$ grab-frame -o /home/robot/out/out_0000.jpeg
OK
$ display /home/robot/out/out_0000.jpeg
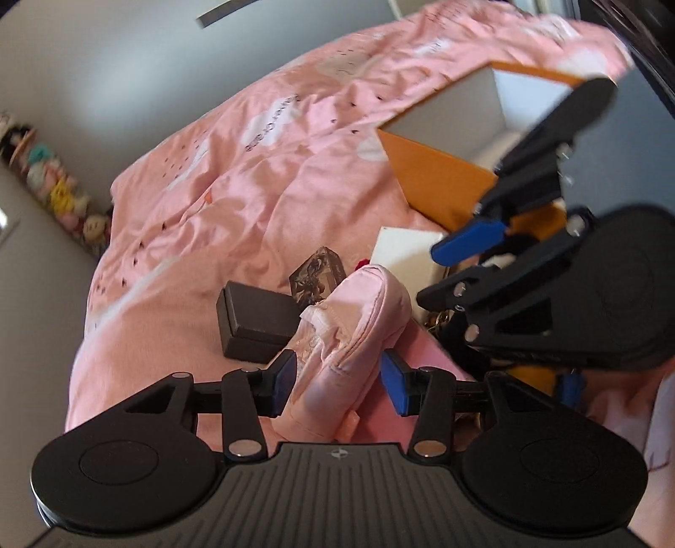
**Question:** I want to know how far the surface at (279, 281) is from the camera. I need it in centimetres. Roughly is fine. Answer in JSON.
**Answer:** {"result_cm": 36}

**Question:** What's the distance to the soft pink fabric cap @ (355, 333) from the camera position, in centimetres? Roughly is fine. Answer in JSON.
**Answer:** {"result_cm": 17}

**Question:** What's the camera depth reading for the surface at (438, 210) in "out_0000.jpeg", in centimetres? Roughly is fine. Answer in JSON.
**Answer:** {"result_cm": 32}

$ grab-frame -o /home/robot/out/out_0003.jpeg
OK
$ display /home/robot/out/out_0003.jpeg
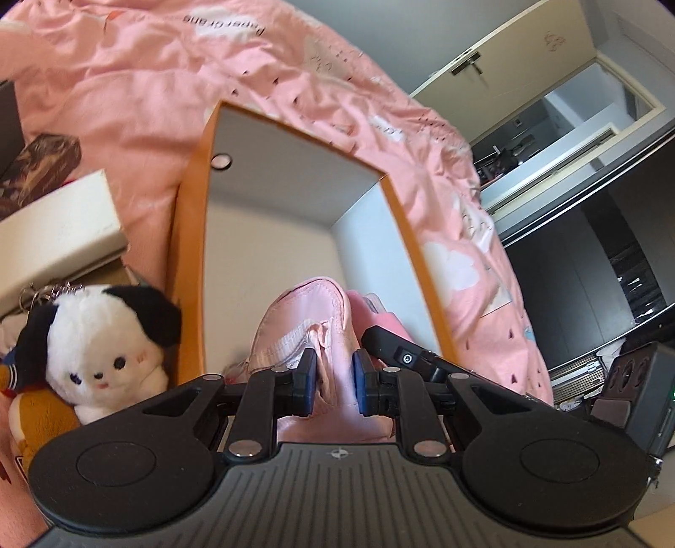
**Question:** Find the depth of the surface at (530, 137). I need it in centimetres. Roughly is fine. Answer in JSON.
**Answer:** {"result_cm": 400}

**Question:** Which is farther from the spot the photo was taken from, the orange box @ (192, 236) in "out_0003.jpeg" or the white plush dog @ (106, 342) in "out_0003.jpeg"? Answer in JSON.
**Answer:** {"result": "orange box"}

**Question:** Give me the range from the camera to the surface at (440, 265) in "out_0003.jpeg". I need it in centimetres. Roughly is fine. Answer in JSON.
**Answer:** {"result_cm": 43}

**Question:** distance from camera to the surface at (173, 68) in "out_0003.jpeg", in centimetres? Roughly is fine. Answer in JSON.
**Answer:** {"result_cm": 32}

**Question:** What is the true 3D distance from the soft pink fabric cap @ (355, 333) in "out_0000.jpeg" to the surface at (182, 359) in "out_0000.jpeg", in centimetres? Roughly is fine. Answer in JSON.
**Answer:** {"result_cm": 14}

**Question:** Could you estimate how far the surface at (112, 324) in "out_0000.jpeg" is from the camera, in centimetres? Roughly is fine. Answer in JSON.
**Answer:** {"result_cm": 24}

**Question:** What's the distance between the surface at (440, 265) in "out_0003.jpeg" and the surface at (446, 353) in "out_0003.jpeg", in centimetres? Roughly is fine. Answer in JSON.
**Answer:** {"result_cm": 20}

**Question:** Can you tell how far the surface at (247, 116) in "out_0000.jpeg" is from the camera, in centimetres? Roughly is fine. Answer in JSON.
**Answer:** {"result_cm": 66}

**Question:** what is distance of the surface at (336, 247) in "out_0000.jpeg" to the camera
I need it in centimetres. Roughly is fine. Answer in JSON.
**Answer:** {"result_cm": 35}

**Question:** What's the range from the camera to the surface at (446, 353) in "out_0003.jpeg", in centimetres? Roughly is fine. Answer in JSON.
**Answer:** {"result_cm": 27}

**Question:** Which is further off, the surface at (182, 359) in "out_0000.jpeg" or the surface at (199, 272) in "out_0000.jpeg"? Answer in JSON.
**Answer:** {"result": "surface at (199, 272) in \"out_0000.jpeg\""}

